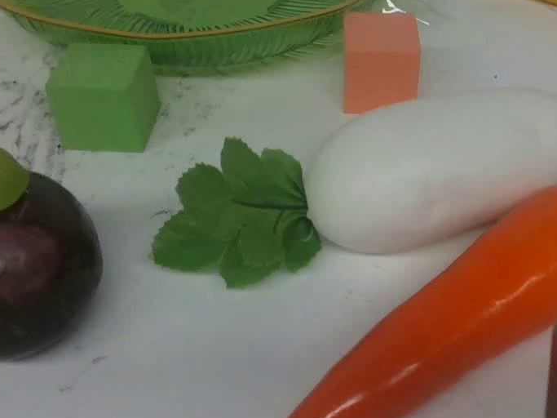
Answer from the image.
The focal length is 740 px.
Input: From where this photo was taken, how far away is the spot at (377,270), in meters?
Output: 0.281m
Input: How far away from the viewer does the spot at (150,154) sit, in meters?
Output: 0.338m
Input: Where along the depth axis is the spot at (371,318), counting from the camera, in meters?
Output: 0.266m
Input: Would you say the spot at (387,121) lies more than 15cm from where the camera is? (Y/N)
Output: Y
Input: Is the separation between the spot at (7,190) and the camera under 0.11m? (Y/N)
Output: N
